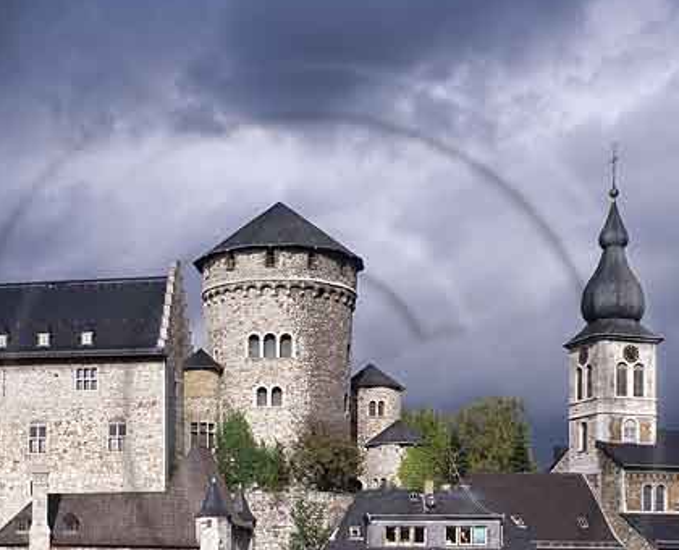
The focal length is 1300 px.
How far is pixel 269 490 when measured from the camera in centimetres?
7330

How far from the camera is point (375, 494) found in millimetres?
63041

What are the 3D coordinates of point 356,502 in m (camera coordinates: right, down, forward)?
(0.83, 11.07, 62.29)

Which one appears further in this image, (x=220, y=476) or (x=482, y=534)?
(x=220, y=476)

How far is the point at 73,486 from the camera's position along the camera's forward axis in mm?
77018

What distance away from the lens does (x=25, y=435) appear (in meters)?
78.4

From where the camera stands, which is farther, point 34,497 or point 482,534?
point 34,497

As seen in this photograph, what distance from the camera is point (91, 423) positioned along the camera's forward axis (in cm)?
7791

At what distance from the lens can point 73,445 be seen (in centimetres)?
7791

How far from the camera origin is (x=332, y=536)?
6555 cm

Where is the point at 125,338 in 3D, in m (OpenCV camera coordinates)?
(-13.09, 3.95, 78.85)

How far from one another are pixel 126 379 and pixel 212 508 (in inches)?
568

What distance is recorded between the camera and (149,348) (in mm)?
77828

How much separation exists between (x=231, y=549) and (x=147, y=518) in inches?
245

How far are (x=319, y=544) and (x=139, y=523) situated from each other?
10.1m

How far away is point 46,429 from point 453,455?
24.8 meters

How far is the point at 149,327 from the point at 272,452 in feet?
35.1

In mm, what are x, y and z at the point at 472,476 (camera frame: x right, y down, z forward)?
(7425, 11236, 71547)

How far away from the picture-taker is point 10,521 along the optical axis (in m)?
75.5

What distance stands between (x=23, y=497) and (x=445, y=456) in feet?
84.1
